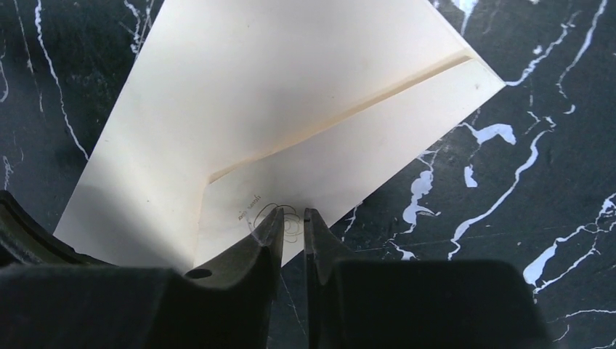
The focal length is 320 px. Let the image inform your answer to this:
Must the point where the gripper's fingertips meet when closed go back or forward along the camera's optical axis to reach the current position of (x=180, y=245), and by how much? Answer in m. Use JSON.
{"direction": "forward", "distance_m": 0.024}

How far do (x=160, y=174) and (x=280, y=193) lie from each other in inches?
2.29

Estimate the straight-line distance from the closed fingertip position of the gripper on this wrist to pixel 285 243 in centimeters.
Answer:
2.1

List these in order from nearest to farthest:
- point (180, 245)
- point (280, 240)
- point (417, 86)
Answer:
1. point (417, 86)
2. point (280, 240)
3. point (180, 245)

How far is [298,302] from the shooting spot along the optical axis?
188 millimetres

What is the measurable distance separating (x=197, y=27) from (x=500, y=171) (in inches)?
5.20

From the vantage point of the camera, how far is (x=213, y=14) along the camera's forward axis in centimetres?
11.3

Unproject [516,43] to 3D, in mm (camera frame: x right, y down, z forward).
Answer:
(70, -45, 105)

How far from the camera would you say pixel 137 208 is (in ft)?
0.538

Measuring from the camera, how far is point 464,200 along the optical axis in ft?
0.453

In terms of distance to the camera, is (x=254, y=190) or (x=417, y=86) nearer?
(x=417, y=86)

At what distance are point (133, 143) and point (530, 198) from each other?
0.178 meters

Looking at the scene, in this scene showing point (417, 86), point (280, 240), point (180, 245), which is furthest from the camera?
point (180, 245)

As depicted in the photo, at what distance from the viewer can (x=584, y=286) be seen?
6.07 inches

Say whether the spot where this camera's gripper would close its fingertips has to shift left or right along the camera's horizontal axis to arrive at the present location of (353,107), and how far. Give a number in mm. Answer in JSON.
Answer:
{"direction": "right", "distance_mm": 26}

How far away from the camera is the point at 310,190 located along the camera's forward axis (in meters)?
0.147

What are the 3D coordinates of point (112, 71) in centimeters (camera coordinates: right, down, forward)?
(-8.1, -4.4, 12.8)

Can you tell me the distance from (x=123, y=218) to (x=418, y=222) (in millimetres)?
153

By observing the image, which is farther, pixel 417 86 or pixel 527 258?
pixel 527 258

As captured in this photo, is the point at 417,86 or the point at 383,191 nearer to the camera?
the point at 417,86

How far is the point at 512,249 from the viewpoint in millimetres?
148

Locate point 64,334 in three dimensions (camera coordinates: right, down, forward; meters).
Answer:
(-0.023, 0.015, 0.030)

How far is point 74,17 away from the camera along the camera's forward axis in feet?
0.391

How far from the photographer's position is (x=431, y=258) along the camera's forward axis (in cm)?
15.7

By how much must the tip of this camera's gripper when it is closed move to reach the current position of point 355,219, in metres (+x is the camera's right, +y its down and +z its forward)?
(0.030, 0.003, 0.002)

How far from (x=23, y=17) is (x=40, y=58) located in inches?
0.59

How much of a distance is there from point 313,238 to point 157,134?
8.8 cm
